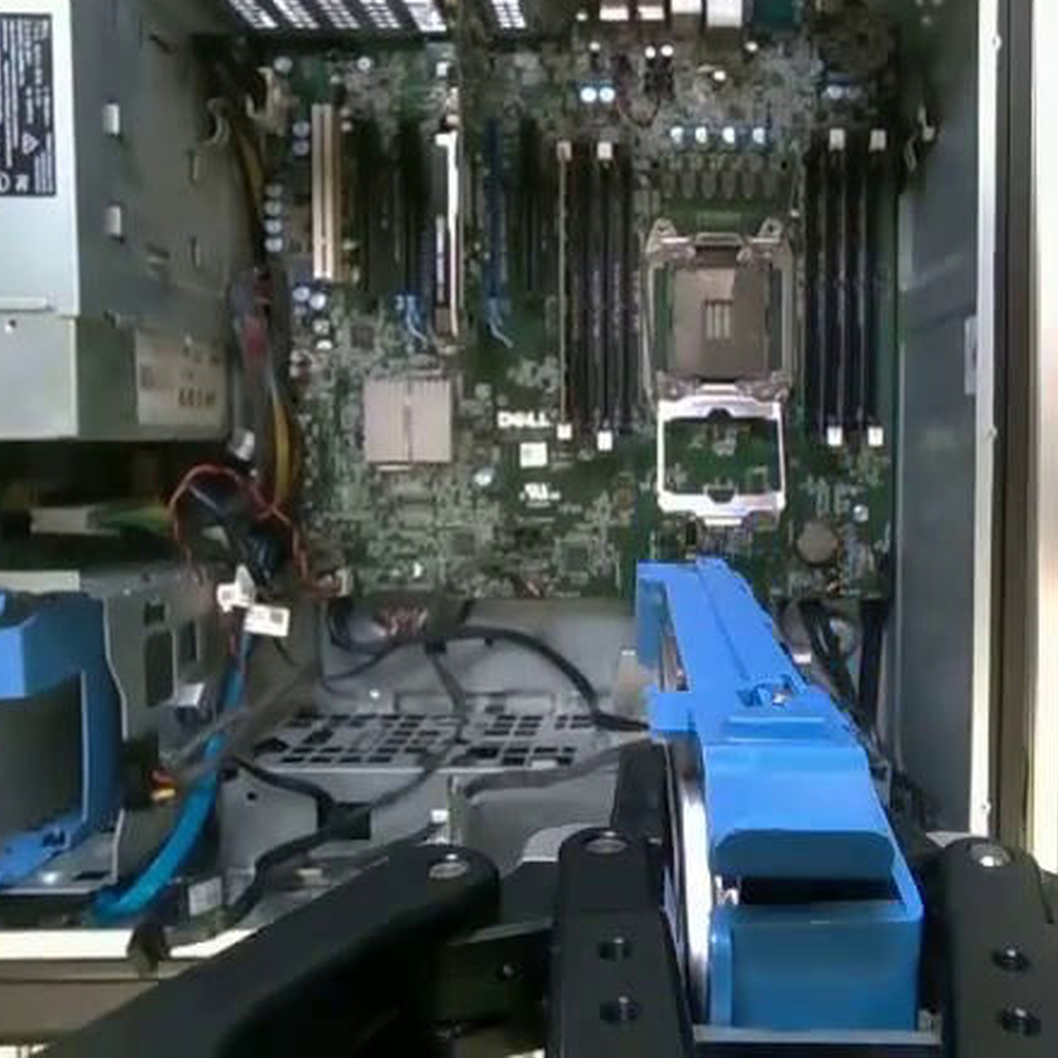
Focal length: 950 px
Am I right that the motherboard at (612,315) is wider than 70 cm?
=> No
